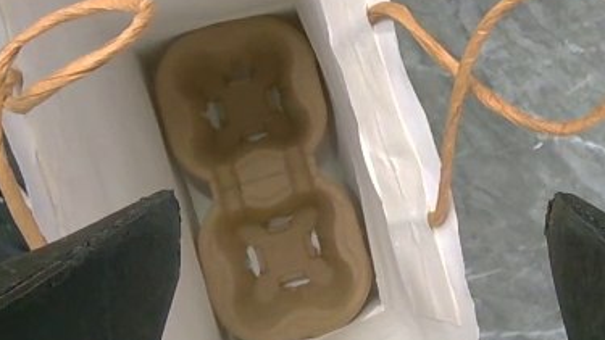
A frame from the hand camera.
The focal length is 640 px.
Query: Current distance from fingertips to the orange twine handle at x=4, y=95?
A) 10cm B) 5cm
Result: A
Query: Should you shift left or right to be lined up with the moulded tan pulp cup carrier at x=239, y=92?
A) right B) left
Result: B
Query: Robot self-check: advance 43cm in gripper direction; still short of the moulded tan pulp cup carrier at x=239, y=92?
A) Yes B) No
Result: B
